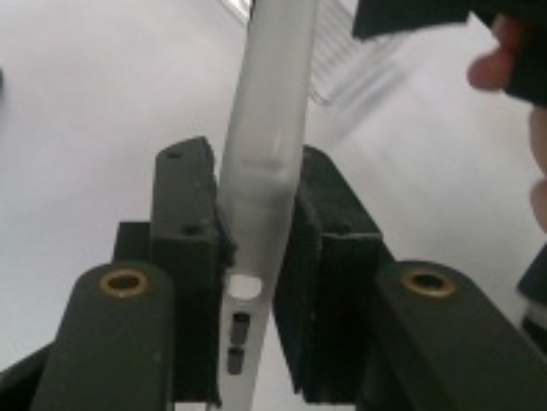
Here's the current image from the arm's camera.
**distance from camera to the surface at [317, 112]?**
Depth: 359 mm.

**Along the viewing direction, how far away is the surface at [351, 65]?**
It's 394 mm away.

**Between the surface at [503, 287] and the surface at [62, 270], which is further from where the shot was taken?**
Looks like the surface at [503, 287].

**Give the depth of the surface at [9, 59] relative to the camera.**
258 mm, roughly.

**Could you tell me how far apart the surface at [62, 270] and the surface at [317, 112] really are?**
Somewhere around 186 mm.

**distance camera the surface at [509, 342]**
Around 67 mm.

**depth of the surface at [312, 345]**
85 mm or so.

